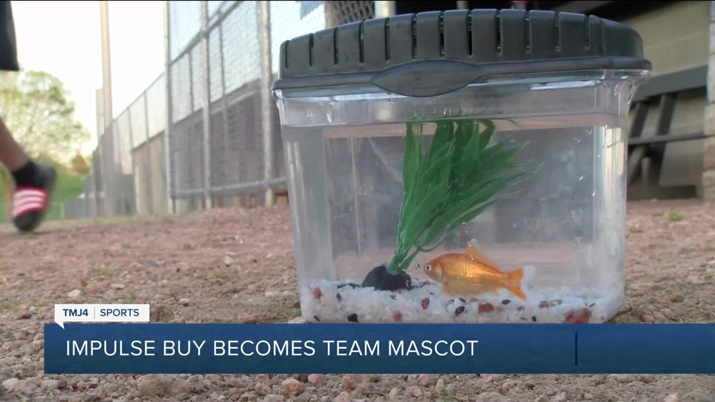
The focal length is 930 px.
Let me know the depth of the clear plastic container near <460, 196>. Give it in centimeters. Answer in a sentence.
The distance between the lens and the clear plastic container near <460, 196> is 57.3 cm.
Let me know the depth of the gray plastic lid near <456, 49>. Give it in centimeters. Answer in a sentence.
The distance between the lens and the gray plastic lid near <456, 49> is 53.2 cm.
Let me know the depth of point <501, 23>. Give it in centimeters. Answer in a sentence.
The distance between the lens and point <501, 23> is 52.8 cm.
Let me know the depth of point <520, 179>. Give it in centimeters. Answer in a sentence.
The distance between the lens and point <520, 179> is 57.5 cm.
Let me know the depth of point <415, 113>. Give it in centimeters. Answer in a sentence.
The distance between the lens and point <415, 113> is 56.4 cm.
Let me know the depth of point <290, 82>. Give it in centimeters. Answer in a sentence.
The distance between the lens and point <290, 82> is 56.5 cm.
